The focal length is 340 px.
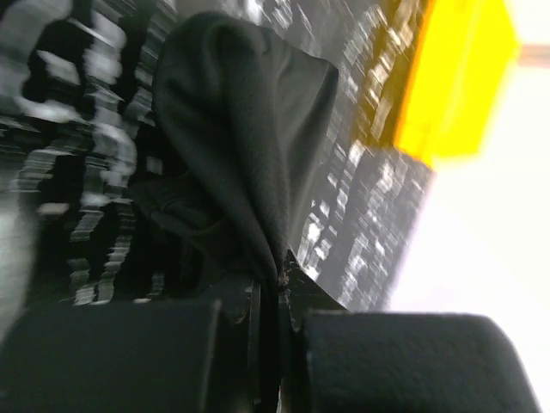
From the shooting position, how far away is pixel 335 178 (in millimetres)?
385

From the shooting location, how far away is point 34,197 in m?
0.163

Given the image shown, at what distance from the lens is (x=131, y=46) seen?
6.93 inches

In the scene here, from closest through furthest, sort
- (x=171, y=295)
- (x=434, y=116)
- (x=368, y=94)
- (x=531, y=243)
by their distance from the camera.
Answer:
1. (x=171, y=295)
2. (x=368, y=94)
3. (x=434, y=116)
4. (x=531, y=243)

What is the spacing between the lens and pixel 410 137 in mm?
471

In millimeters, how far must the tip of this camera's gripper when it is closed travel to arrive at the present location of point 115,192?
106

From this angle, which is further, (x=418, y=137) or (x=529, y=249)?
(x=529, y=249)

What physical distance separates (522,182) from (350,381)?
2.657 feet

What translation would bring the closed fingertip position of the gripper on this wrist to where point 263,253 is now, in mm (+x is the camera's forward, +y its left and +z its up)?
(-43, 2, 5)

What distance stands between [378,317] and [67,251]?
0.194 metres

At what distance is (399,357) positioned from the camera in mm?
32

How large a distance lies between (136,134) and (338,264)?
1.112 feet

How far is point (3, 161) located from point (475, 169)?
0.807m

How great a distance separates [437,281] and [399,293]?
89mm

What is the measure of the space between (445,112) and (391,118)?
2.64 inches

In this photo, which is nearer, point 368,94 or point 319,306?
point 319,306

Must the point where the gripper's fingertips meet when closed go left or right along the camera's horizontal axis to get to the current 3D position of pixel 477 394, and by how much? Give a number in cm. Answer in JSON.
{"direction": "right", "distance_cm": 2.0}

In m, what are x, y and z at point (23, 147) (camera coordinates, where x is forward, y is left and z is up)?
(0.154, 0.117, 0.029)

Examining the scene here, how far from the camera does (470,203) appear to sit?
727mm

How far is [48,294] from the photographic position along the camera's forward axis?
18.2 cm

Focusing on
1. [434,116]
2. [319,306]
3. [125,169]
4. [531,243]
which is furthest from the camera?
[531,243]

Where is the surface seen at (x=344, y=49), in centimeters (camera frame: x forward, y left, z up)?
(32.3, -6.6, 15.5)

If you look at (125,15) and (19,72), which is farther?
(125,15)

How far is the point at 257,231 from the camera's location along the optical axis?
0.364 ft

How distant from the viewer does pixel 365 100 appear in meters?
0.384

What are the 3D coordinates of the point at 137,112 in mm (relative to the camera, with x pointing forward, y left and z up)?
(189, 79, 55)

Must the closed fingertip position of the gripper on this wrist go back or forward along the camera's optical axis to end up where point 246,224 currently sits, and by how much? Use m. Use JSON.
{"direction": "back", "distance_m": 0.038}
